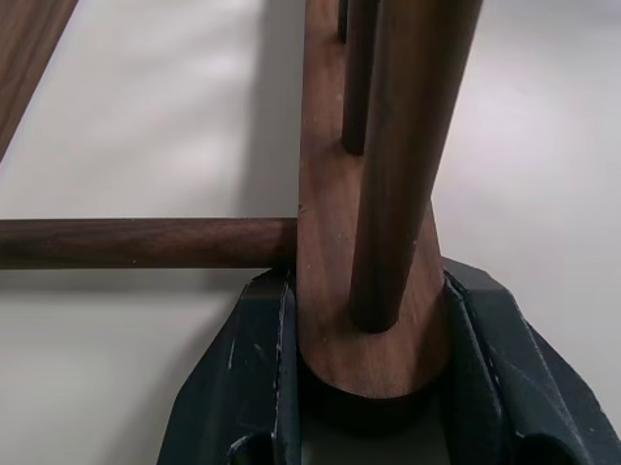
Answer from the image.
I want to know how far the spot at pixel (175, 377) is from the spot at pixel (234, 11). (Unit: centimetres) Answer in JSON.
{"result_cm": 12}

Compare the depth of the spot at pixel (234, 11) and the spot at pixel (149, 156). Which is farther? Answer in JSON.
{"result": "spot at pixel (234, 11)"}

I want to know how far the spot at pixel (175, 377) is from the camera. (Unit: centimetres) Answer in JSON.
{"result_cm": 9}

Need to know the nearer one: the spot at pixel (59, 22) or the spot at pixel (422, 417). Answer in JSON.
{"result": "spot at pixel (422, 417)"}

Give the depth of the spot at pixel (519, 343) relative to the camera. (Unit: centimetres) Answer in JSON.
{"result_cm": 7}

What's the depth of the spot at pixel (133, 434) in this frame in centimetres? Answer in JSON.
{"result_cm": 9}

